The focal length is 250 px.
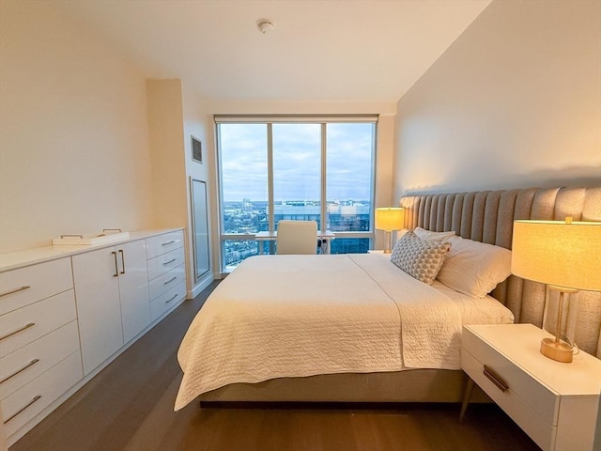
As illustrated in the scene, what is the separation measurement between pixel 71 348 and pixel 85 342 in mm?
100

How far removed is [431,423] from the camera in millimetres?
1387

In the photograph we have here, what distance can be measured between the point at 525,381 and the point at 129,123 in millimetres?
3552

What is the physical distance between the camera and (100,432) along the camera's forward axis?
1.35 meters

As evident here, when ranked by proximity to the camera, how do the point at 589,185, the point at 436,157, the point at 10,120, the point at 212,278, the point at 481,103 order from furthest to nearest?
the point at 212,278
the point at 436,157
the point at 481,103
the point at 10,120
the point at 589,185

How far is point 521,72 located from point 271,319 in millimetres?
2098

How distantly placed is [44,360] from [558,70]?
10.5ft

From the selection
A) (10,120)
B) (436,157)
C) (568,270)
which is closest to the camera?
(568,270)

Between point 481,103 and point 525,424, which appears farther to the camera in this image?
point 481,103

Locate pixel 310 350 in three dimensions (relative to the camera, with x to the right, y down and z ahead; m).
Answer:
(0.05, 0.66, 1.34)

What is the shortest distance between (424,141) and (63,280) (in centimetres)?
331

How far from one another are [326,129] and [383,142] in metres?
0.87

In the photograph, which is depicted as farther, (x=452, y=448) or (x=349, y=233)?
(x=349, y=233)

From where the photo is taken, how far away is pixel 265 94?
11.1 ft

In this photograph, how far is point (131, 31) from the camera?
2133 mm

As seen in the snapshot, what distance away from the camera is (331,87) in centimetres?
317

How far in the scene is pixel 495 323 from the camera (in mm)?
1384

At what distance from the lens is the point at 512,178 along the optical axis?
5.45ft

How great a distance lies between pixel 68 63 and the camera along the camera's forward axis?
1.94 metres

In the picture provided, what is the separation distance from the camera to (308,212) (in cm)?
402

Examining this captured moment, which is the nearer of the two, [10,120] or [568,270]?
[568,270]

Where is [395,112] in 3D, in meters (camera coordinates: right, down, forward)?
(1.37, -1.62, 3.64)

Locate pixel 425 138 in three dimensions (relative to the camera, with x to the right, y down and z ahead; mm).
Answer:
(1368, -948, 2775)
